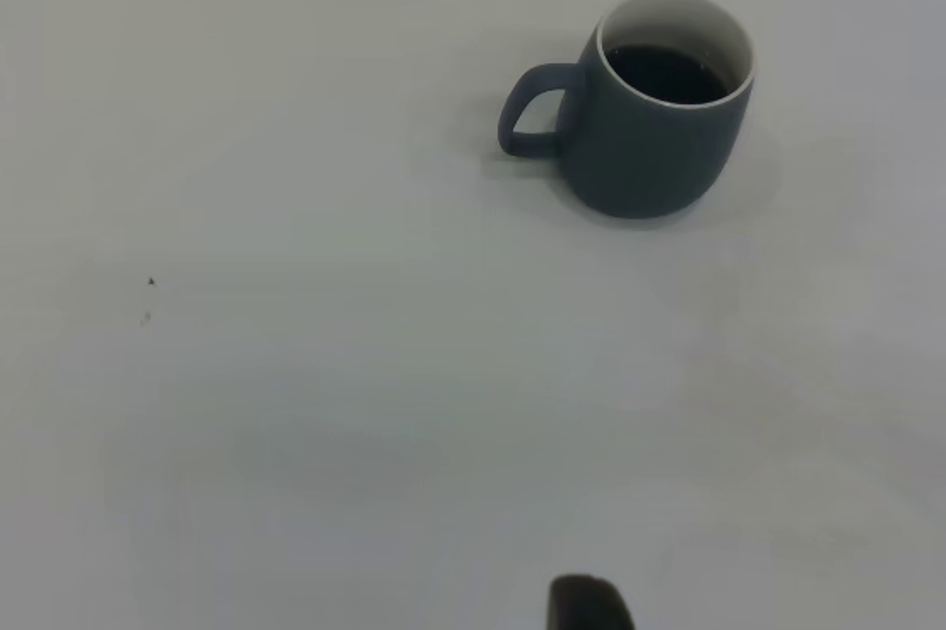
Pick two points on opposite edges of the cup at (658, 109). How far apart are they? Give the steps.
Physical size ≈ 9.1 cm
Edge pixels: (579, 58), (727, 154)
Size in pixels = √((727 − 579)² + (154 − 58)²) = 176 px
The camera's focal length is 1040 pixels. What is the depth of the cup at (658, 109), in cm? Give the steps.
Depth = focal length × physical size ÷ size in pixels = 1040 × 9.1 ÷ 176 = 53.8 cm
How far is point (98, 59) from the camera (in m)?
0.606
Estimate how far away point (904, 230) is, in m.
0.591
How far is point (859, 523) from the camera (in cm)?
51.1
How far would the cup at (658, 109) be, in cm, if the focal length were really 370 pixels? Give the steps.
Depth = focal length × physical size ÷ size in pixels = 370 × 9.1 ÷ 176 = 19.1 cm
